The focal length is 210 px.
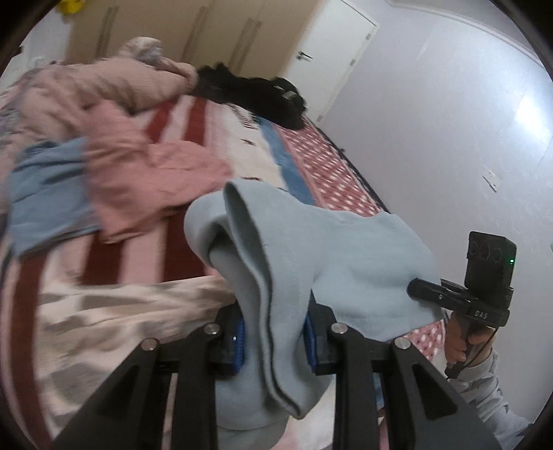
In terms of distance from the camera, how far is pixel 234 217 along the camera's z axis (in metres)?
0.101

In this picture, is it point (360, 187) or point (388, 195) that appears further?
point (388, 195)

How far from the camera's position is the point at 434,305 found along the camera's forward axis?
0.192m

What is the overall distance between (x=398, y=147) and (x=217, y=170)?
1.947m

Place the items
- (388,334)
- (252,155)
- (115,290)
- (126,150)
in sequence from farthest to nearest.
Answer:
(252,155) > (126,150) > (115,290) > (388,334)

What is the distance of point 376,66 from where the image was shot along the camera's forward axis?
5.632 ft

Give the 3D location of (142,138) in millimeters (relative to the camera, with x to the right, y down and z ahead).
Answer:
(-211, -151, 266)

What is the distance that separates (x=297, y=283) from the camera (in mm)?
92

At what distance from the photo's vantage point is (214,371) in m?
0.064

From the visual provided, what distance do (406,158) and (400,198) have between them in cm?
39.0

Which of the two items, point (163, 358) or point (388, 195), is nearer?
point (163, 358)

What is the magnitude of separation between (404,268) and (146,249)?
1.121 ft

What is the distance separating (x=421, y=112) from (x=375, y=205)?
5.243 feet

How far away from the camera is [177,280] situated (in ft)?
0.873

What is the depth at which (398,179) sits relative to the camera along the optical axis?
1.720 meters

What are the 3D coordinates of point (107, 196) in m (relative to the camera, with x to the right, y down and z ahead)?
(-0.248, -0.055, 0.238)

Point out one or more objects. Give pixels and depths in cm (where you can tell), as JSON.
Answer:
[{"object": "striped bedspread", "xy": [180, 249], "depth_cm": 30.4}, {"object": "light blue pants", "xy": [346, 256]}, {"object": "blue garment", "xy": [48, 194]}]

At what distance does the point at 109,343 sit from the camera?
143 mm
